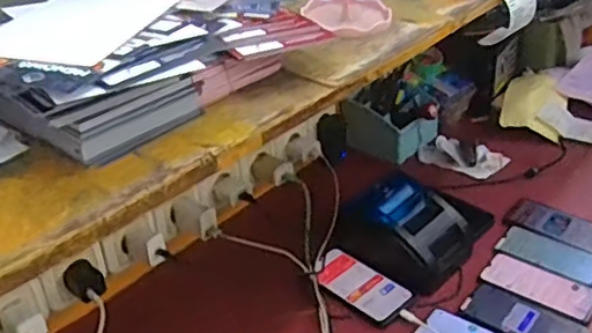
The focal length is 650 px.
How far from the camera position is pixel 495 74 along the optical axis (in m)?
1.398

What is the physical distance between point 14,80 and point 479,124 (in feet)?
3.557

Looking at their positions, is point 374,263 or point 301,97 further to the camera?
point 374,263

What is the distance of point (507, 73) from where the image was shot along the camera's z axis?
1.450 meters

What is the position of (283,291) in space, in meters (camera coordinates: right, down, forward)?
(-0.014, 0.169, 0.907)

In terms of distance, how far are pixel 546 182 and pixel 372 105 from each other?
0.365 m

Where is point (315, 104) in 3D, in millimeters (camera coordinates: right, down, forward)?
(18, -54, 568)

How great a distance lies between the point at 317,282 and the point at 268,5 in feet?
1.551

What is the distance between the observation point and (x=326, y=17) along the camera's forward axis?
2.429 feet

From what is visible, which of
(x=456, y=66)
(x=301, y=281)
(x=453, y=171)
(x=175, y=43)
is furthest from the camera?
(x=456, y=66)

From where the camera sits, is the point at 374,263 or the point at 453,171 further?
the point at 453,171

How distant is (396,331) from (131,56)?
56.6cm

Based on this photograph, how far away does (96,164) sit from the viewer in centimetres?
48.6

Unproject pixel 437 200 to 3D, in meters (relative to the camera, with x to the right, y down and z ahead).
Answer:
(0.222, 0.053, 1.005)

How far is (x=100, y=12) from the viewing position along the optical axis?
0.548m

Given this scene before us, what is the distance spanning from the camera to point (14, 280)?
39.8 cm

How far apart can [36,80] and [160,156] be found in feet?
0.323

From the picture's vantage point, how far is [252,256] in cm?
93.4

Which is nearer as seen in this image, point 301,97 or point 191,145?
point 191,145

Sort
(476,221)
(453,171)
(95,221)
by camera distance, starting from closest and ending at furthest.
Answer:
(95,221) → (476,221) → (453,171)

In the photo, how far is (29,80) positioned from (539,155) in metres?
1.028

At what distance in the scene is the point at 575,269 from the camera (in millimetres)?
974

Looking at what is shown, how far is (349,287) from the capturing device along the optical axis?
961 mm
